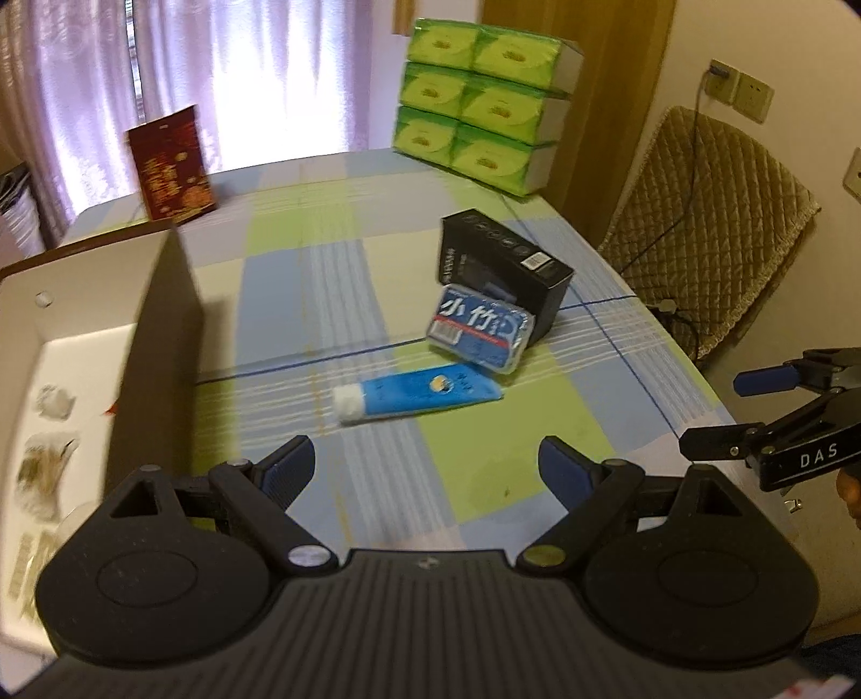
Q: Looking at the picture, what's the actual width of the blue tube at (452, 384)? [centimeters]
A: 3.3 cm.
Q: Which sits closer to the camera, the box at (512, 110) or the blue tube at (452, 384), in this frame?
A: The blue tube.
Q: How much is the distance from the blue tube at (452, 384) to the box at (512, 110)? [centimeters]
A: 39.0 cm.
